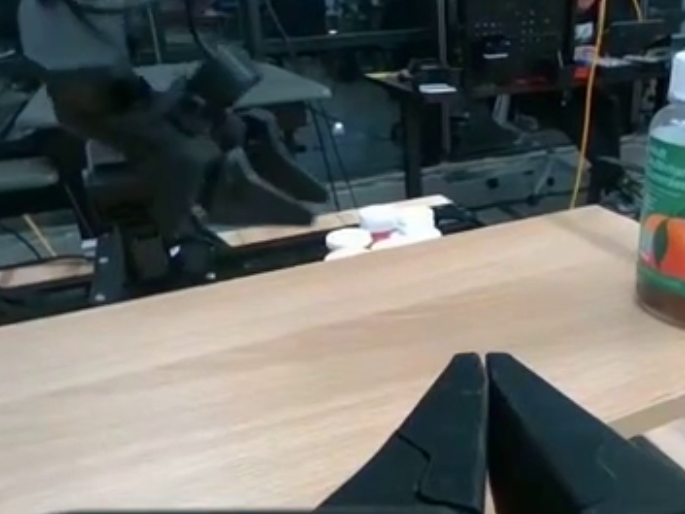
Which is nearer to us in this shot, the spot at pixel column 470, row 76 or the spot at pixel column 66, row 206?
the spot at pixel column 66, row 206

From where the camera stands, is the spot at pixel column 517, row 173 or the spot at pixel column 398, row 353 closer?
the spot at pixel column 398, row 353

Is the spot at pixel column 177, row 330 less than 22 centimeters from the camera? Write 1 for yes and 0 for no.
0

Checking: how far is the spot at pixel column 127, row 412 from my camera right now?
roughly 26 centimeters

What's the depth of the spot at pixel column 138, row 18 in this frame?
roughly 45 centimeters

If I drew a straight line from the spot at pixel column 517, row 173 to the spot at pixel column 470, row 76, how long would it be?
roughly 124 centimeters

